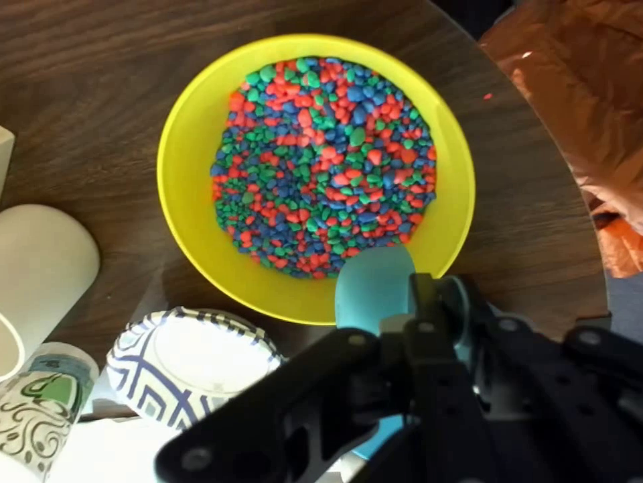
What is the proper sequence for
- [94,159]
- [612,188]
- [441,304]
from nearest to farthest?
1. [441,304]
2. [94,159]
3. [612,188]

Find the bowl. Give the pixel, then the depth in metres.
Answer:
(187,202), 0.299 metres

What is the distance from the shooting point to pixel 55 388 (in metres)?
0.416

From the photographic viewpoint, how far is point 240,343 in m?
0.430

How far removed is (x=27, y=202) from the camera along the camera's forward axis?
378 millimetres

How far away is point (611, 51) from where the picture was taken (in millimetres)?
687

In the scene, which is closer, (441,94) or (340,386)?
(340,386)

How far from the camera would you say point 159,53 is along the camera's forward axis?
308mm

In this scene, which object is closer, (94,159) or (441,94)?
(441,94)

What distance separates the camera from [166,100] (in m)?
0.323

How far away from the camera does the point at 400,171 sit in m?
0.288

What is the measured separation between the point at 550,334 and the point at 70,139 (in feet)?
1.271

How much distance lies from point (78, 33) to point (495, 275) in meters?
0.321

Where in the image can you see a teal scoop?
(374, 282)

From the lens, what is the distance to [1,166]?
351mm

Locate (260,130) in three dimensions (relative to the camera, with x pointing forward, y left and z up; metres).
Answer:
(0.300, 0.036, 0.067)

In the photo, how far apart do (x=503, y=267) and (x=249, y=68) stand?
22.9 centimetres

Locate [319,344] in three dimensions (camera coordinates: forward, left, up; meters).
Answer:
(0.118, 0.000, -0.025)

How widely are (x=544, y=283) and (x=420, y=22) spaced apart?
0.211 meters
